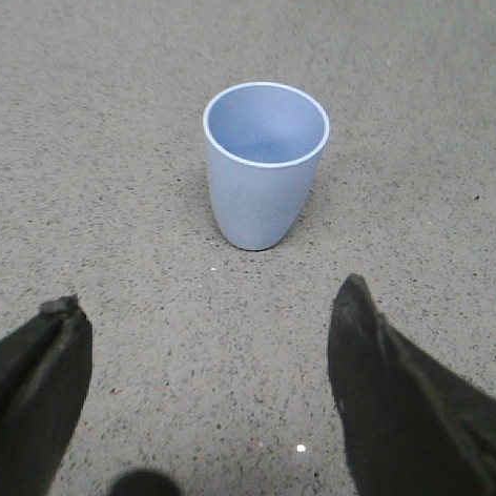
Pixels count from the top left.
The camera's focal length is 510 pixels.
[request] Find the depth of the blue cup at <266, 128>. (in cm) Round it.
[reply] 36 cm.
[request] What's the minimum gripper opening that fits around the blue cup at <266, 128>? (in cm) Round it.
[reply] 7 cm.
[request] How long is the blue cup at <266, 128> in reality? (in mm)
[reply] 113 mm.
